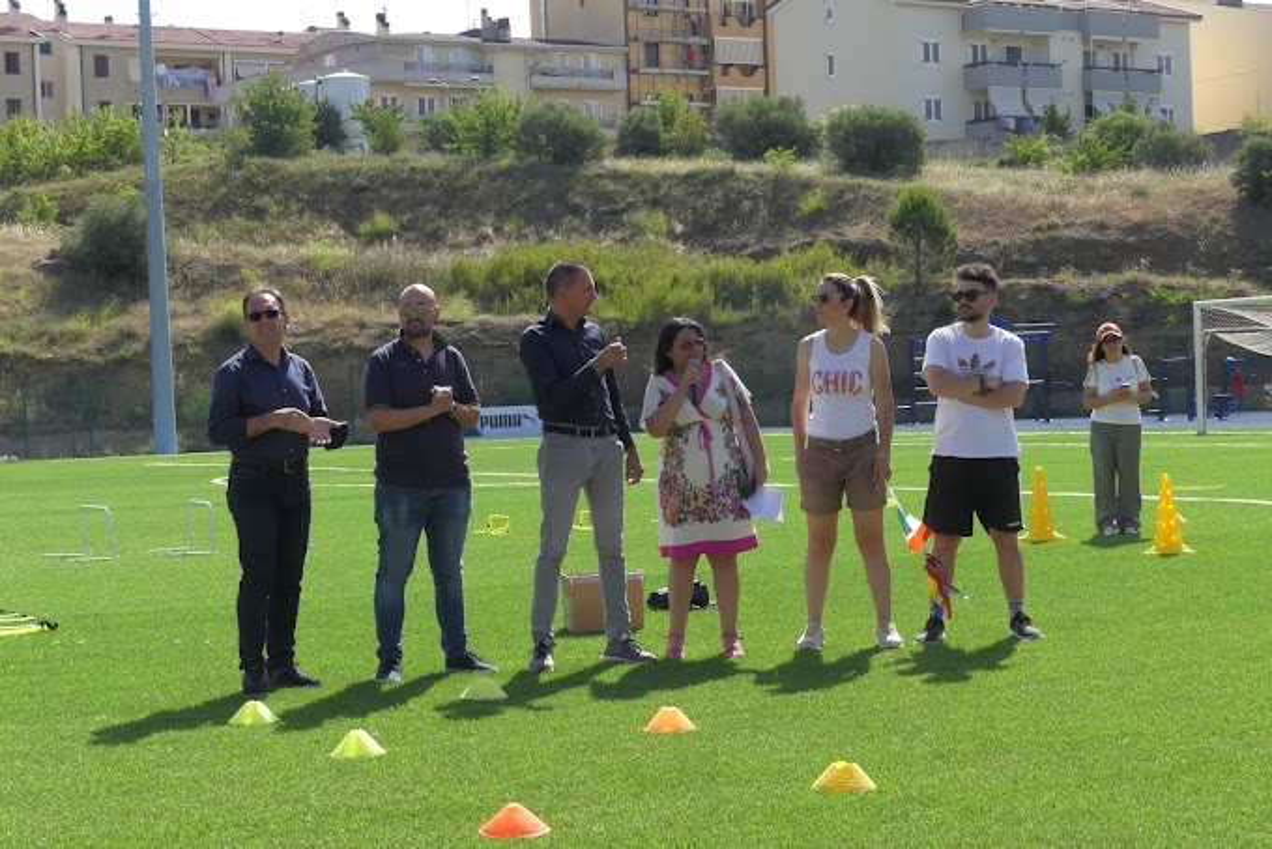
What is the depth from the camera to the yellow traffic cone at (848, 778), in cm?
721.1
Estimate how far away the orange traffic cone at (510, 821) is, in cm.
670.7
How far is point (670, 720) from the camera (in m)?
8.516
